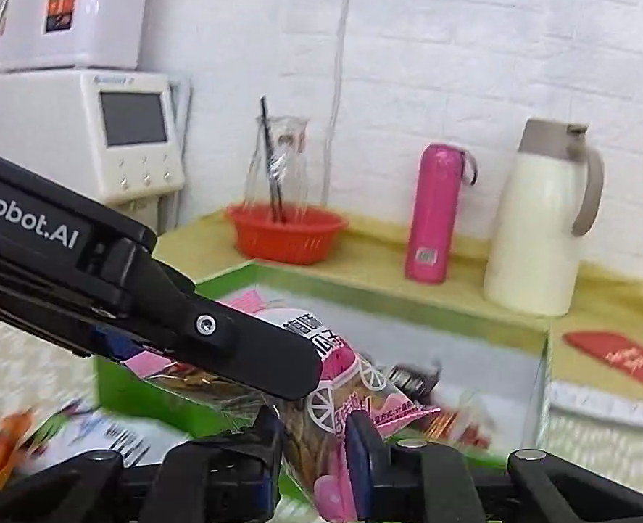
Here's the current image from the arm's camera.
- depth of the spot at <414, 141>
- It's 83.2 centimeters away.
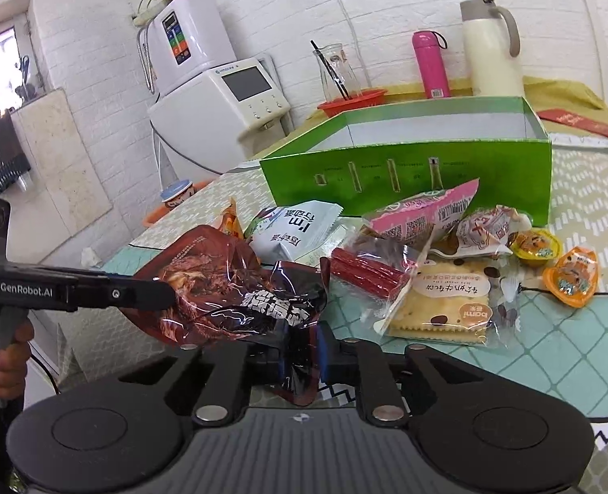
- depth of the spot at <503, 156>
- It's 17.2 centimeters away.
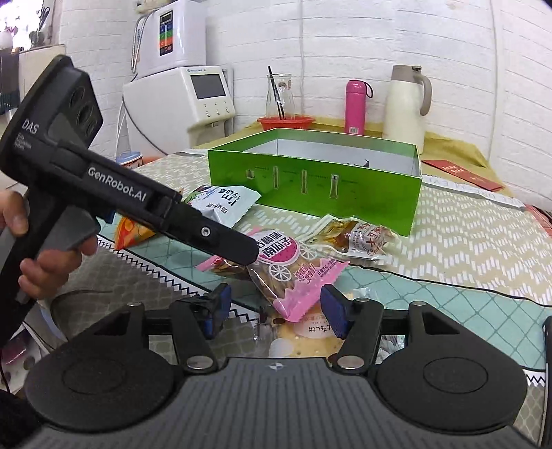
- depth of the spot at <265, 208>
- It's 33.4 centimeters away.
